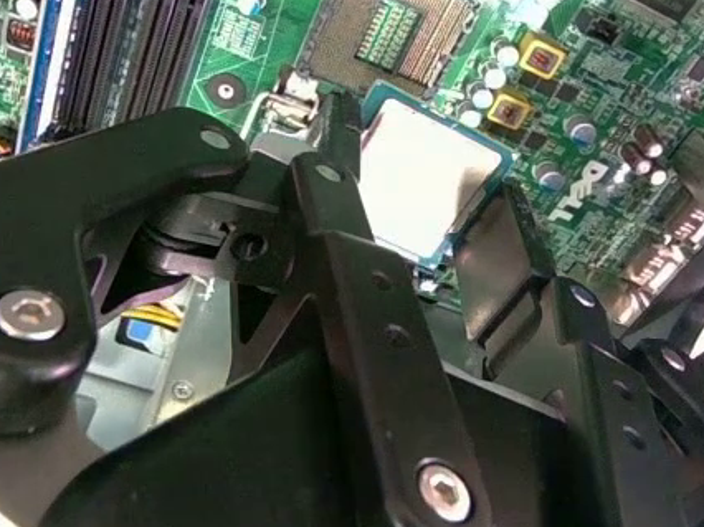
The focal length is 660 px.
Input: From the camera, how far is the cpu at <427, 170>? Roughly is fine.
Output: 15 cm
Input: Distance of point <352, 501> from the lens? Roughly is fine.
Output: 7 cm
Input: Depth to point <375, 266>, please. Roughly is fine.
Output: 9 cm
Input: So is point <387, 362> further from the camera than 6 cm, would you say? Yes or no?
Output: yes
Input: Report the depth value at point <471, 106>. Roughly is fine.
Output: 20 cm
Input: Do you think point <691, 25> or point <176, 238> is closer to the camera?
Output: point <176, 238>
Input: what is distance of point <369, 304> to the camera
Roughly is fine.
Output: 8 cm
Input: Tell me how far it is between point <387, 362> and the cpu at <427, 170>. Roughly is fine.
Output: 8 cm
